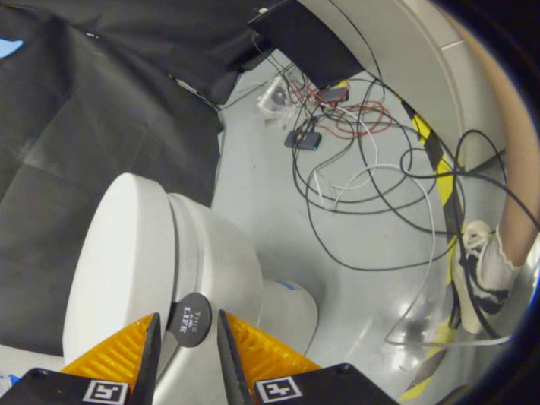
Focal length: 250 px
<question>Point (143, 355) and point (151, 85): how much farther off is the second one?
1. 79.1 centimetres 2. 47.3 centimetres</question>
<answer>1</answer>
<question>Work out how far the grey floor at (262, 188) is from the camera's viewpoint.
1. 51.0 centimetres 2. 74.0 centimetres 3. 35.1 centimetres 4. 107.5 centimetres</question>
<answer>2</answer>
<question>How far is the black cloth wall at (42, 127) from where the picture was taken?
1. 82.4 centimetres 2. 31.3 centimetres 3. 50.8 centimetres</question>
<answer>3</answer>
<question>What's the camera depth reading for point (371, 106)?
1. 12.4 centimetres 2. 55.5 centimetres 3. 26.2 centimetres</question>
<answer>2</answer>
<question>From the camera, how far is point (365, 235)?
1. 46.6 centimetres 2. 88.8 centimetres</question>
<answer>1</answer>
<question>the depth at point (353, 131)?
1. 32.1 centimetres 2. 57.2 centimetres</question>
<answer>2</answer>
